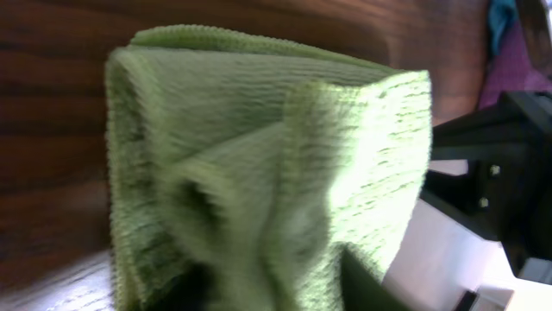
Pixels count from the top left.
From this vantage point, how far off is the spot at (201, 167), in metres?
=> 0.074 metres.
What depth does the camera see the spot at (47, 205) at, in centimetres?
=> 7.7 centimetres.
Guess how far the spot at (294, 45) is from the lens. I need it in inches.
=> 4.8 inches.
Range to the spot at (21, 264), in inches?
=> 3.0 inches.
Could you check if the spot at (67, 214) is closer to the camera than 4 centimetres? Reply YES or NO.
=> NO.
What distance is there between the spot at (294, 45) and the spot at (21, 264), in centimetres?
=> 11.9 centimetres.
